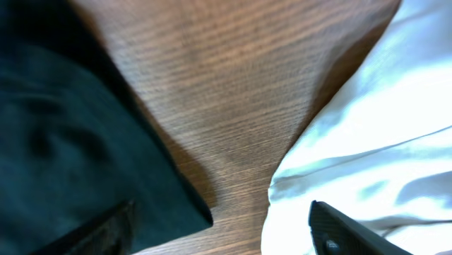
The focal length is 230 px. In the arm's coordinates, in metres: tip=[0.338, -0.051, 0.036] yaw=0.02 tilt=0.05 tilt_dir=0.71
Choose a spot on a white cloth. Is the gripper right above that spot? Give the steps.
White cloth: pixel (366, 163)
Where the gripper would land: (221, 155)
Error right in the picture ~ 0.081 m
Error up in the picture ~ 0.000 m
Picture right, in the arm's axes = (cos(yaw), sin(yaw)) = (cos(0.02), sin(0.02)) = (1.000, 0.020)
Picture up, in the arm's axes = (-sin(yaw), cos(yaw)) = (-0.020, 1.000)
Move = error right * picture right + error up * picture up = 0.081 * (1.000, 0.020) + 0.000 * (-0.020, 1.000) = (0.081, 0.002) m
Goal = tip + move = (0.338, -0.051) + (0.081, 0.002) = (0.419, -0.049) m
Length of the move = sqrt(0.081**2 + 0.002**2) = 0.081 m
Lined up (within 0.02 m)? 0.081 >= 0.02, so no
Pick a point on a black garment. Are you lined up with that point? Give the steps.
Black garment: pixel (85, 159)
Where the gripper would land: (221, 155)
Error right in the picture ~ -0.082 m
Error up in the picture ~ -0.002 m
Picture right, in the arm's axes = (cos(yaw), sin(yaw)) = (cos(0.02), sin(0.02)) = (1.000, 0.020)
Picture up, in the arm's axes = (-sin(yaw), cos(yaw)) = (-0.020, 1.000)
Move = error right * picture right + error up * picture up = -0.082 * (1.000, 0.020) + (-0.002) * (-0.020, 1.000) = (-0.082, -0.004) m
Goal = tip + move = (0.338, -0.051) + (-0.082, -0.004) = (0.256, -0.055) m
Length of the move = sqrt((-0.082)**2 + (-0.004)**2) = 0.082 m
Lined up (within 0.02 m)? 0.082 >= 0.02, so no
